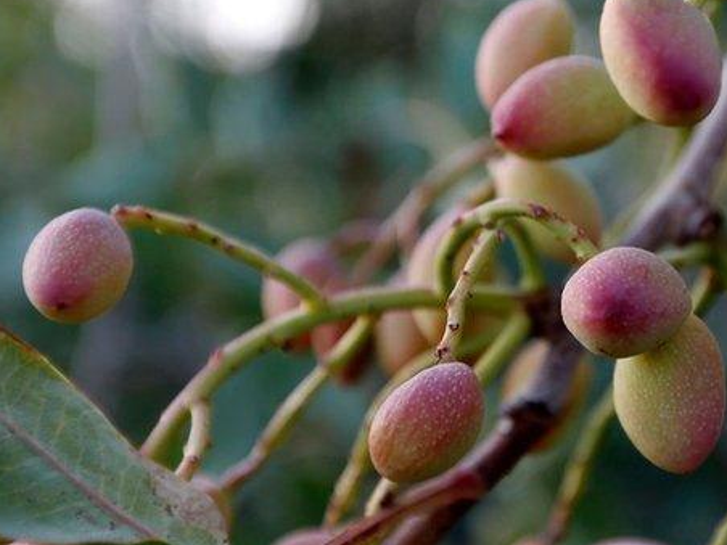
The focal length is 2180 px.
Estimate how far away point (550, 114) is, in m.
0.29
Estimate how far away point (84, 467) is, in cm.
26.8
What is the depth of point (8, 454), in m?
0.27
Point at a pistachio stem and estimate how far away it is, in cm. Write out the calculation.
Location: (217, 245)
Edges: (116, 204), (325, 295)
Apparent size = √((325 - 116)² + (295 - 204)²) = 228 px
Physical size ≈ 3.1 cm
Depth = focal length · physical size / apparent size = 2180 · 3.1 / 228 = 29.6 cm
